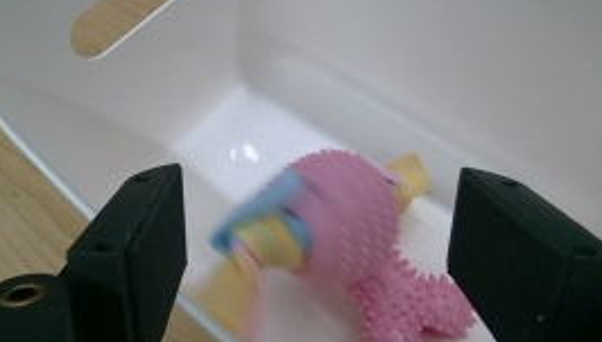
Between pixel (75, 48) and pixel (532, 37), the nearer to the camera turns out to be pixel (532, 37).
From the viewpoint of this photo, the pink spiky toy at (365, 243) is twenty-two centimetres away.
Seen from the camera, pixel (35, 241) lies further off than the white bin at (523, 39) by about seven centimetres.
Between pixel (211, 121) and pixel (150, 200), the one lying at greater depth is pixel (211, 121).
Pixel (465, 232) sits ten centimetres from the camera.
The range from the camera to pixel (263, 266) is twenty-two centimetres.
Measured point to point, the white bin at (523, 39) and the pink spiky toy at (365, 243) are eleven centimetres apart.
